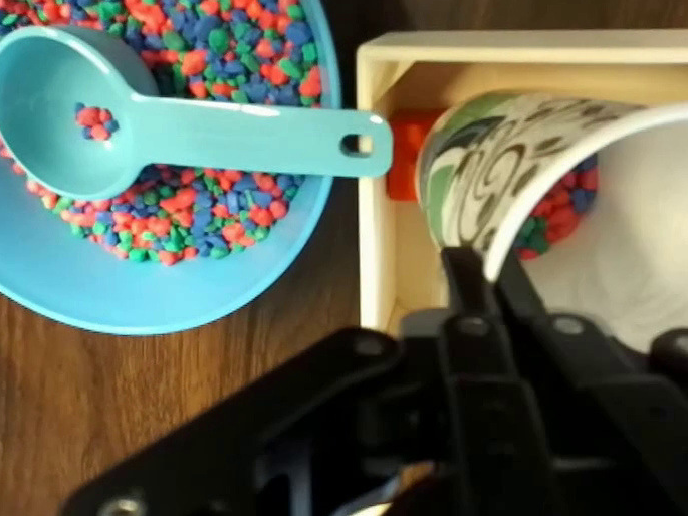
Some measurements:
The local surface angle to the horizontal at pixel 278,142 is 3 degrees.
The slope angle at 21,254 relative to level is 67 degrees.
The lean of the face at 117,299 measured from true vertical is 23 degrees.
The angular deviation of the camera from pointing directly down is 25 degrees.
